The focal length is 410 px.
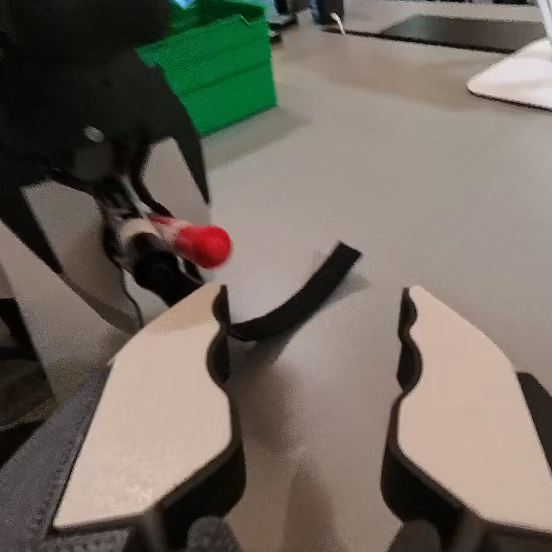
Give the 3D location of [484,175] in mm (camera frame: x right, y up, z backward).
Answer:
(172, 80, -324)

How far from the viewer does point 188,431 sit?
0.076 metres

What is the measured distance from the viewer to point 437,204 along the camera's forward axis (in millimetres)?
311

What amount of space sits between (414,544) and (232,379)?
0.624ft

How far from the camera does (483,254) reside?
26.0 cm

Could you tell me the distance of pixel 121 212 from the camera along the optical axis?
20.2 cm

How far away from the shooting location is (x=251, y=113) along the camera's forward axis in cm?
52.3

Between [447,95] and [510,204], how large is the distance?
0.700 ft

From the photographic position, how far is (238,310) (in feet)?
0.914

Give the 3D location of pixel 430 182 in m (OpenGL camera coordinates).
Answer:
(0.130, 0.076, -0.335)

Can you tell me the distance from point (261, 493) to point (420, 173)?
0.928ft

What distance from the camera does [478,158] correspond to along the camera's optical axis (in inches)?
13.57

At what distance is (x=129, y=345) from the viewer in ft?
0.331

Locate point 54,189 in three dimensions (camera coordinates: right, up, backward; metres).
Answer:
(-0.098, 0.038, -0.199)

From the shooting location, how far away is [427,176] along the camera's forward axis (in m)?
0.341
